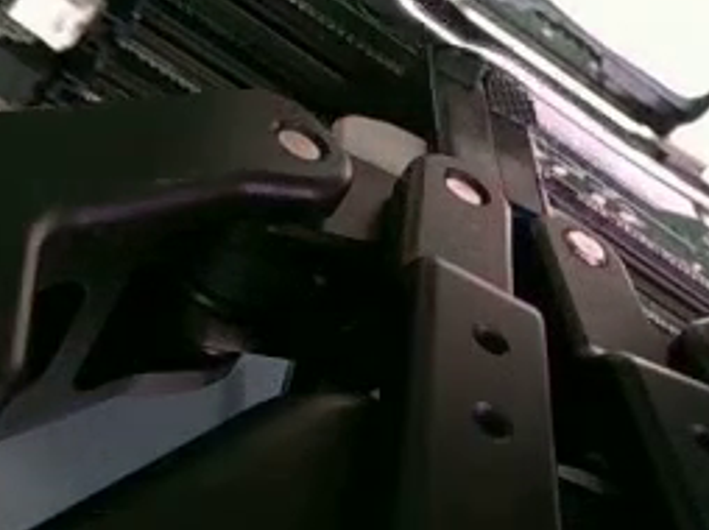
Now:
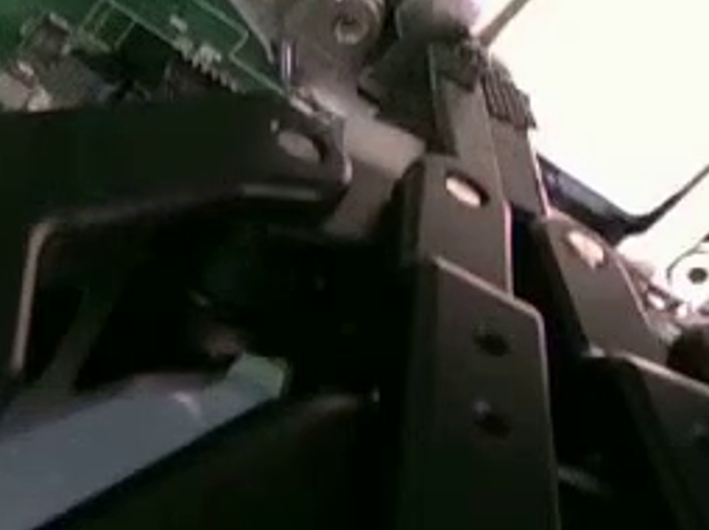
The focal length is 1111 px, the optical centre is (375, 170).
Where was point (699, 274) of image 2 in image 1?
out of view
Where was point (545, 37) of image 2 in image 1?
out of view
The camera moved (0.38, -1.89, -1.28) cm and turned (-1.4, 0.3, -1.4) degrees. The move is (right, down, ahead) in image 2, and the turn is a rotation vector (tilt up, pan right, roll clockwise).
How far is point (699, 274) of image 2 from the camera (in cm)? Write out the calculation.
In image 1: out of view, so can't triangulate
Depth: about 17.8 cm
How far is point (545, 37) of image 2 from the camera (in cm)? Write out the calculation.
In image 1: out of view, so can't triangulate
Depth: about 15.1 cm
